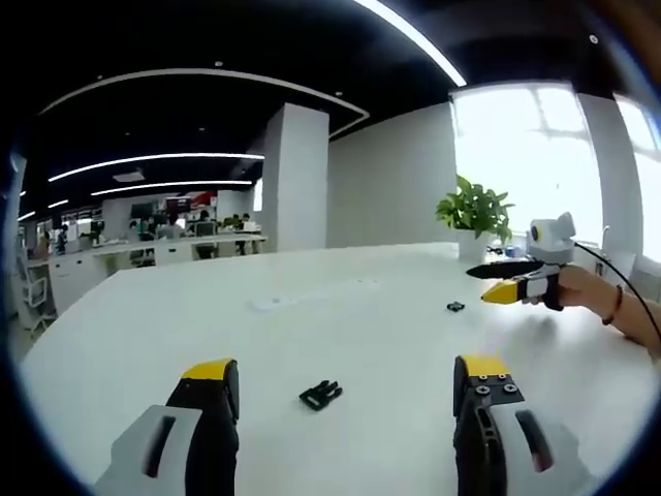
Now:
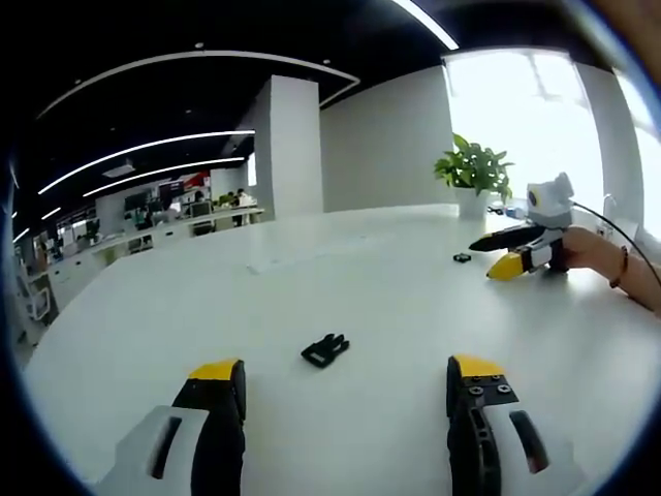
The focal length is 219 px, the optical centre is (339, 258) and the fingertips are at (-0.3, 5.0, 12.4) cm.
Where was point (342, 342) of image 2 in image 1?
[336, 388]
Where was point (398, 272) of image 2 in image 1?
[395, 321]
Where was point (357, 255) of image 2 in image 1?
[358, 302]
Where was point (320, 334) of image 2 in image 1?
[316, 380]
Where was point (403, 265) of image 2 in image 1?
[400, 313]
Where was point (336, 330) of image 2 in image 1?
[332, 376]
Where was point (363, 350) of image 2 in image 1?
[355, 396]
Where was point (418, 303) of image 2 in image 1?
[412, 352]
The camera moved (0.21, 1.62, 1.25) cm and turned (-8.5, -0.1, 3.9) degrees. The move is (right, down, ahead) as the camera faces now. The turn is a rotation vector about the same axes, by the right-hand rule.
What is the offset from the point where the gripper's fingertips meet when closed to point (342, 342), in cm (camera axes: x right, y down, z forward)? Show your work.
In image 1: (336, 388)
Lens distortion: too large to triangulate
Depth by eye ~ 13.5 cm
Right of the camera ~ 0.2 cm
Down from the camera ~ 5.5 cm
From the fingertips = (right, down, depth) - fingertips = (0.2, 5.5, 13.5) - (-0.3, 5.0, 12.4) = (0.5, 0.5, 1.1) cm
Between the fingers? maybe
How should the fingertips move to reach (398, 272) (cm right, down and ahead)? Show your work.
In image 1: (395, 321)
Lens distortion: too large to triangulate
Depth by eye ~ 25.5 cm
Right of the camera = (x - centre x) * depth / focal length = (398 - 339) * 25.5 / 219 = 6.9 cm
Down from the camera = (y - centre y) * depth / focal length = (272 - 258) * 25.5 / 219 = 1.6 cm
From the fingertips = (right, down, depth) - fingertips = (6.9, 1.6, 25.5) - (-0.3, 5.0, 12.4) = (7.2, -3.4, 13.1) cm
Between the fingers? no
